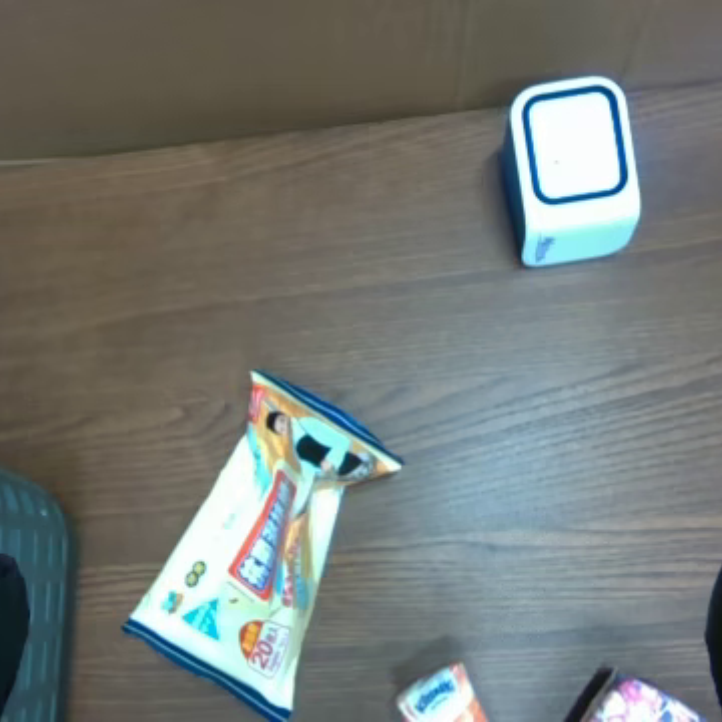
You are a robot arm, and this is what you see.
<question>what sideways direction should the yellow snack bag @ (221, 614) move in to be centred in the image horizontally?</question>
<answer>right</answer>
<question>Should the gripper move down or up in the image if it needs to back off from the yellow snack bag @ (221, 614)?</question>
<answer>up</answer>
